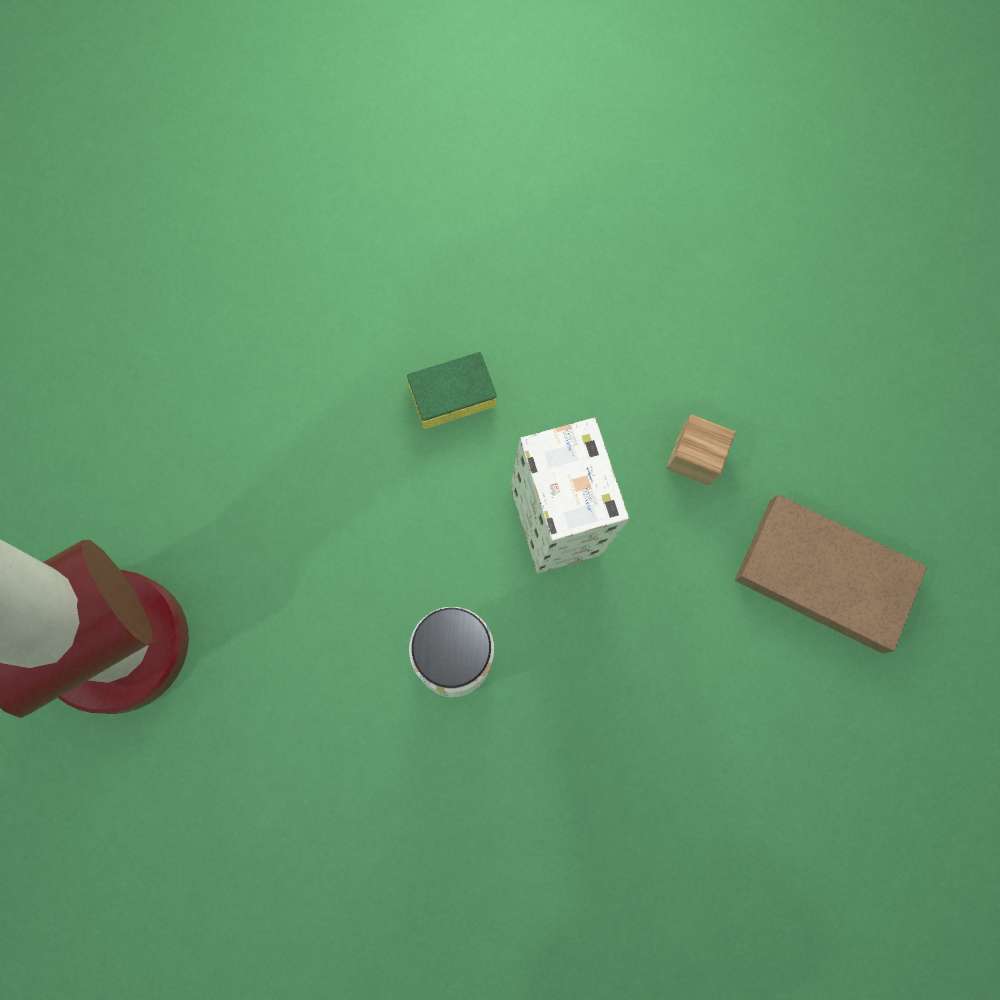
Q1. Has the spot at (840, 606) got more than 17 inches of space between it and the camera?
[a] Yes
[b] No
A1. [a]

Q2. how far is it the cube @ (701, 450) to the box @ (567, 495)
[a] 4.5 inches
[b] 8.6 inches
A2. [b]

Q3. Now find how far the jar @ (451, 651) is from the spot at (284, 61).
[a] 46.2 inches
[b] 30.3 inches
A3. [b]

Q4. Is the distance from the camera to the spot at (460, 387) smaller than the distance from the camera to the jar @ (451, 651)?
[a] No
[b] Yes
A4. [a]

Q5. Nearer to camera: the box @ (567, 495), or the cube @ (701, 450)?
[a] the box
[b] the cube
A5. [a]

